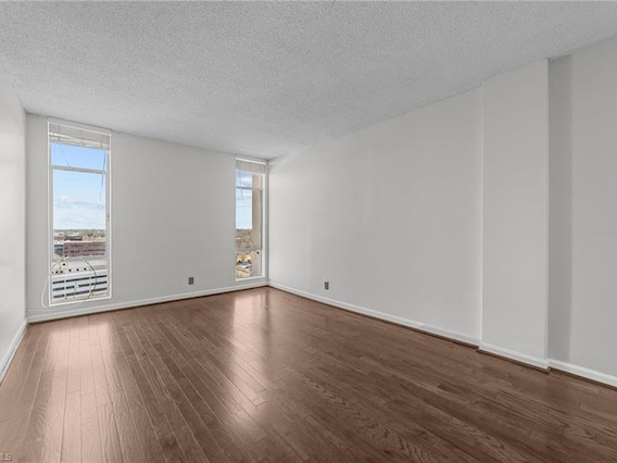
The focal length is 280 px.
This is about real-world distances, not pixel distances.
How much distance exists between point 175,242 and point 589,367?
18.1 feet

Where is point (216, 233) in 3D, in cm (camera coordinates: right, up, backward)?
(-178, -4, -549)

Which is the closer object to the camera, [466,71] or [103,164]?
[466,71]

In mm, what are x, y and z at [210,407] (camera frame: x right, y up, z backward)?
(-687, -1233, -1983)

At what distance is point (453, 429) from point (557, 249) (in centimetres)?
187

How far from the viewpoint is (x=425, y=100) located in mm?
3318

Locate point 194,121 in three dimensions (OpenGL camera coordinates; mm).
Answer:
(-1591, 1548, -3980)

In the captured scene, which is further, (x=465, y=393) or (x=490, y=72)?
(x=490, y=72)

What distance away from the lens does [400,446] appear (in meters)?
1.62

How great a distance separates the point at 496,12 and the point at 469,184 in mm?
1573

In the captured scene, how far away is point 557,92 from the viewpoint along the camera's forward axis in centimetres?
250

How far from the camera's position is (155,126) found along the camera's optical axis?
4.19 m

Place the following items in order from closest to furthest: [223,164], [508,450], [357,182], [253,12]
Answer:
[508,450], [253,12], [357,182], [223,164]

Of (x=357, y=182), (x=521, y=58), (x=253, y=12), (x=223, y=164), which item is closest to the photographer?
(x=253, y=12)

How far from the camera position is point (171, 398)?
208cm

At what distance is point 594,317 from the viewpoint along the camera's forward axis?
2.31m

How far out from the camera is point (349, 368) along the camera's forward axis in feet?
8.26

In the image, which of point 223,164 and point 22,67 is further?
point 223,164

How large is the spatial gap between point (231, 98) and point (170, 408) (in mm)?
3076

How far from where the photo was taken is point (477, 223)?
118 inches

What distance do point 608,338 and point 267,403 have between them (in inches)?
108

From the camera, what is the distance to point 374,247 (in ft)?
13.4

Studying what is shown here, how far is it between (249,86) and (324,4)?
1.33 metres
